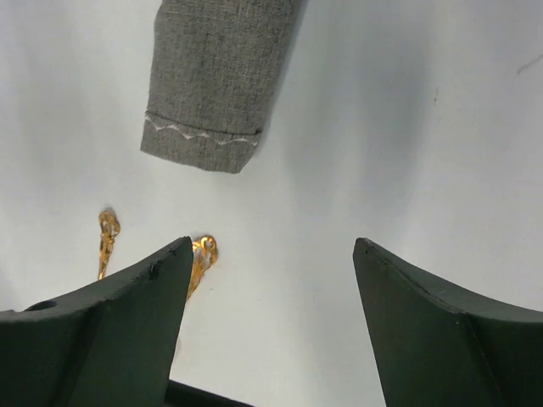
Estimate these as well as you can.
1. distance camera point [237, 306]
~30.9 centimetres
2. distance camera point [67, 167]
~32.5 centimetres
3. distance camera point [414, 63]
~19.6 centimetres
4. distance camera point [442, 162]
~20.8 centimetres
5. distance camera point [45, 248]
~38.4 centimetres
